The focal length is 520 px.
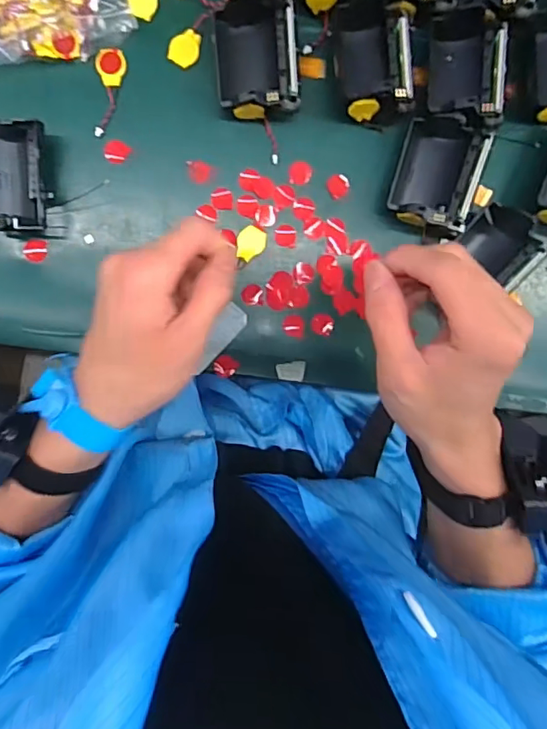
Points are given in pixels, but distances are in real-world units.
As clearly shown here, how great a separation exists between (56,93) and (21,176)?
2.54 inches

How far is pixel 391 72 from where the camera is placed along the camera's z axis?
35.5 cm

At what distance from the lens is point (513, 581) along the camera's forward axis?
0.36m

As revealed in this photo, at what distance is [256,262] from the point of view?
14.82 inches

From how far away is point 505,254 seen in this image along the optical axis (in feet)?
1.26

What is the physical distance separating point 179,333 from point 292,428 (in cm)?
23.5

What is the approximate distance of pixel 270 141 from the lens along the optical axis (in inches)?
14.31

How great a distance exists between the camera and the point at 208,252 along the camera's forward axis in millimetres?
288

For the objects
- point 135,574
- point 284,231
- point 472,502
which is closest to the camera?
point 135,574

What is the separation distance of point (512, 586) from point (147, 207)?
35.5cm

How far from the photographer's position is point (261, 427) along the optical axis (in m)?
0.47

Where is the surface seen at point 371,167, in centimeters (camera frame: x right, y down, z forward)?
(7.0, -14.5, 37.9)

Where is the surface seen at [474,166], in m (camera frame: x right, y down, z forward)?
(0.136, -0.136, 0.360)

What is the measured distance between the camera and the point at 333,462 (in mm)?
496

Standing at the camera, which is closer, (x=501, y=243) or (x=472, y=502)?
(x=472, y=502)

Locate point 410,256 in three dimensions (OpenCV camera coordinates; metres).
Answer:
(0.072, -0.058, 0.281)

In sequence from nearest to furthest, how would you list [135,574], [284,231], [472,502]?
1. [135,574]
2. [472,502]
3. [284,231]

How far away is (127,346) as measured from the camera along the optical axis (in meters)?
0.26

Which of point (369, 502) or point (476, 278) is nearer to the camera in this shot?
point (476, 278)

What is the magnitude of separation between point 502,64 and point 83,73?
28.7 cm

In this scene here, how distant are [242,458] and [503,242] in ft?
0.88

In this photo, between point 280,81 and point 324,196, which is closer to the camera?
point 280,81

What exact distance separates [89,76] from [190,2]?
0.283 ft
